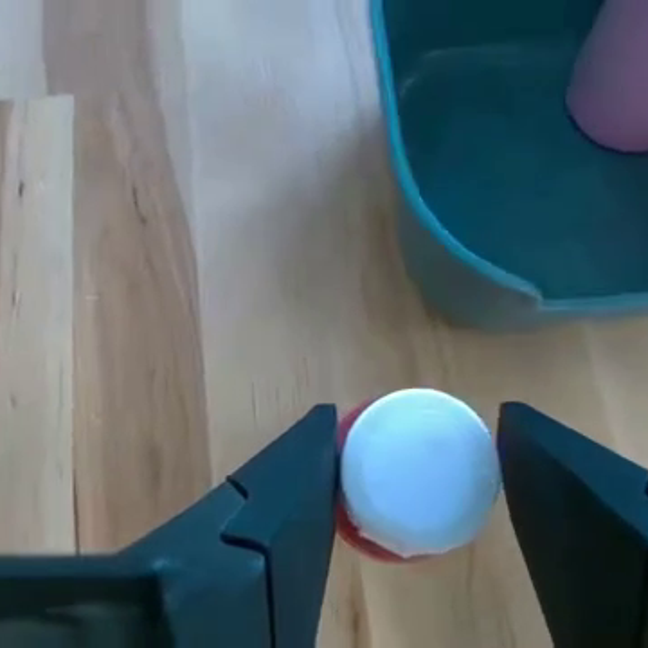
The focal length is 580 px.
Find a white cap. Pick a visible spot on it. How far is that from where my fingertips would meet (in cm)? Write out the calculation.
Where the fingertips would meet: pixel (429, 422), depth ≈ 10.9 cm
White cap: pixel (420, 458), depth ≈ 9.8 cm
Forward = object depth - fingertip depth = 9.8 - 10.9 = -1.1 cm
Right of the fingertips ≈ -0.3 cm
Down from the fingertips ≈ 0.4 cm
Distance = √(forward² + right² + down²) = √((-1.1)² + (-0.3)² + 0.4²) = 1.2 cm
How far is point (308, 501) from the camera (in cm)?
7.7
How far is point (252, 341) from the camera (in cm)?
20.1
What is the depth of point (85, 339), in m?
0.199
